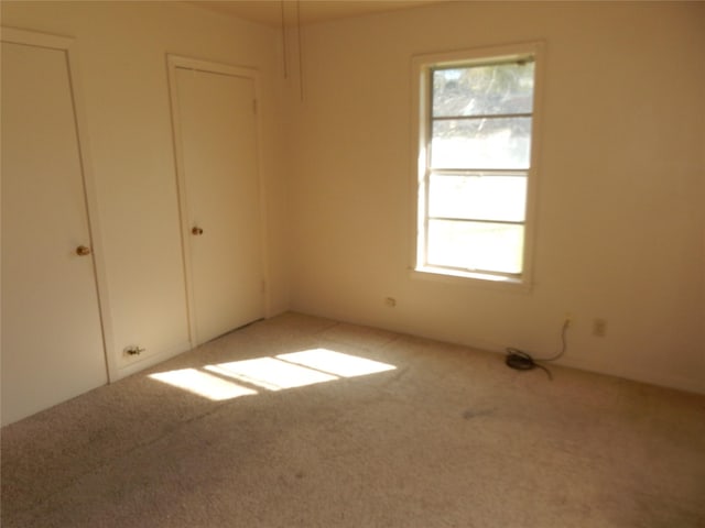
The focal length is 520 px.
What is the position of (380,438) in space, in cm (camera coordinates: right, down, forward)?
(15, 91, 273)

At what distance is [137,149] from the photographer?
3336mm

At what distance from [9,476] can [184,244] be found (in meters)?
1.77

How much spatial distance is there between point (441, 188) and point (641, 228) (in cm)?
135

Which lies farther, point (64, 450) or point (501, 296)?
point (501, 296)

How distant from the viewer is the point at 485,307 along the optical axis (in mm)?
3789

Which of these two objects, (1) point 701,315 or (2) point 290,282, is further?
(2) point 290,282

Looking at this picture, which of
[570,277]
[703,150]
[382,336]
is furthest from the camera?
[382,336]

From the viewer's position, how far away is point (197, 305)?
3.93 m

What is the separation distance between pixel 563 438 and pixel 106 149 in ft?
10.1

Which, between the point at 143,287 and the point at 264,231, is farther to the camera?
the point at 264,231

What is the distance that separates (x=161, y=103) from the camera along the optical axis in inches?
136

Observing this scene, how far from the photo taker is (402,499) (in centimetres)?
226

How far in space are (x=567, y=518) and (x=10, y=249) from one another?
2970 mm

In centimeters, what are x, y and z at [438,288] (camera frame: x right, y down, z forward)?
(66, 19, 397)

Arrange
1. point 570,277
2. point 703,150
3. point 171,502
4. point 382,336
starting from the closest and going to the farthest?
point 171,502, point 703,150, point 570,277, point 382,336

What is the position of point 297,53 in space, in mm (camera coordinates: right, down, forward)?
(-444, -1716, 4254)

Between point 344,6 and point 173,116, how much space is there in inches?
54.8

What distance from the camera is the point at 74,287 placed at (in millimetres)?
3082

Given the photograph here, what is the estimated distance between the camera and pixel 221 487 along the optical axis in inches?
92.6

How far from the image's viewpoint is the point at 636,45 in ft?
9.80

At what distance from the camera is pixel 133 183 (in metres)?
3.34

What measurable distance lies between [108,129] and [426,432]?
2.56 m
